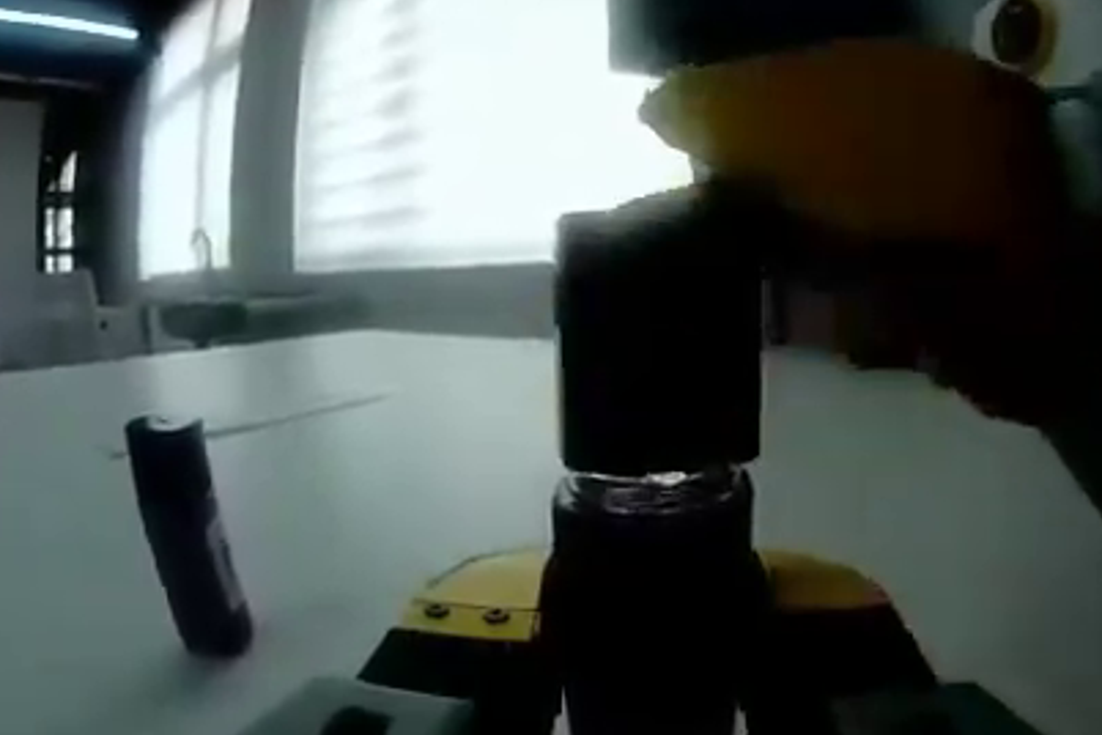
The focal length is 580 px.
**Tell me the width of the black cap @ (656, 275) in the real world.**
I'd put it at 31mm.

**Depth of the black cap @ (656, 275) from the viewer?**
Around 88mm.

